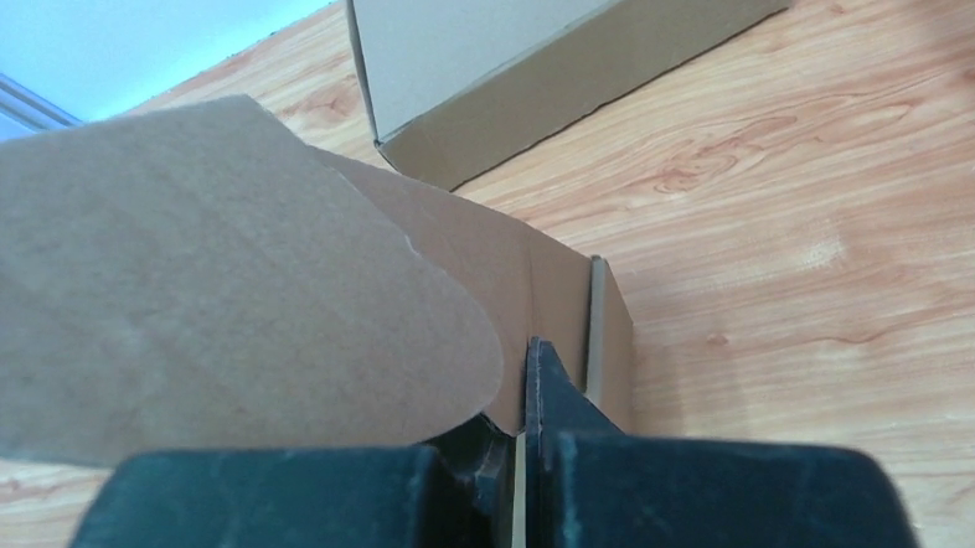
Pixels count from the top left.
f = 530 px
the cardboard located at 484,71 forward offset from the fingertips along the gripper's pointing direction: 8.6 inches
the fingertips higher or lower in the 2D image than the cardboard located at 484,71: Lower
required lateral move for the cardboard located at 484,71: Left
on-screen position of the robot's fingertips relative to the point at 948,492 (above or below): Above
